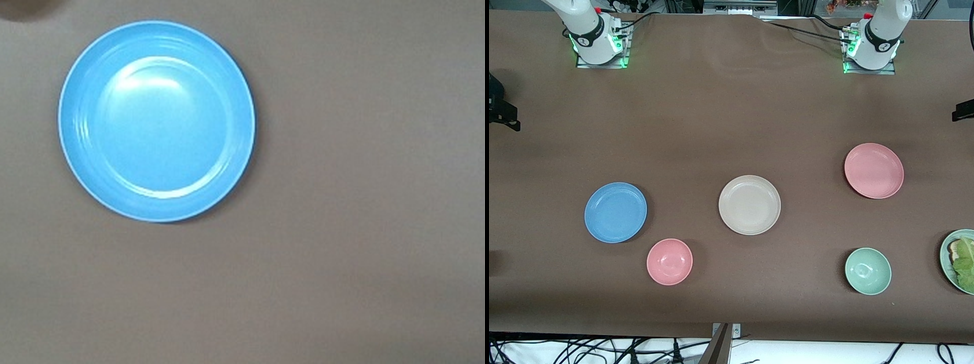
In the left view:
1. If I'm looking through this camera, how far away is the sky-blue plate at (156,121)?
Approx. 562 millimetres
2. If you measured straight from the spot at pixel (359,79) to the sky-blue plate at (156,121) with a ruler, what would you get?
Approx. 212 millimetres
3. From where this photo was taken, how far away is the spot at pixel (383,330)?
Approx. 572 millimetres
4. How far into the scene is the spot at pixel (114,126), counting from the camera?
Approx. 564 millimetres
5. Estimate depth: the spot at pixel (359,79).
Approx. 551 millimetres
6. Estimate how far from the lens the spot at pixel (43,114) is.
Approx. 571 millimetres
